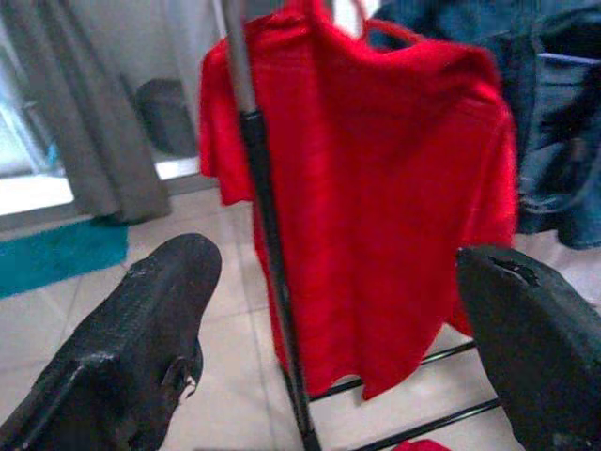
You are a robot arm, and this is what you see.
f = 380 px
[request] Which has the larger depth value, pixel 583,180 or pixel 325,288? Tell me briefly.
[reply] Pixel 325,288, I'd say.
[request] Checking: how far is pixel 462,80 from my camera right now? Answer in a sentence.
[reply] It's about 11.7 in away.
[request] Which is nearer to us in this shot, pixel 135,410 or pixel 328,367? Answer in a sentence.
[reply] Pixel 135,410 is closer to the camera.
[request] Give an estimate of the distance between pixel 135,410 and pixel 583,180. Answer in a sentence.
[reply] My estimate is 18.6 in.
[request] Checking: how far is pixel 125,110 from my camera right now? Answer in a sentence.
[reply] The depth is 45.2 in.
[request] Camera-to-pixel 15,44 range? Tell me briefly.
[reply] About 38.5 in from the camera.
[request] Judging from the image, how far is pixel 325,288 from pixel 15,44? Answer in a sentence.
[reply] It's about 41.7 in.
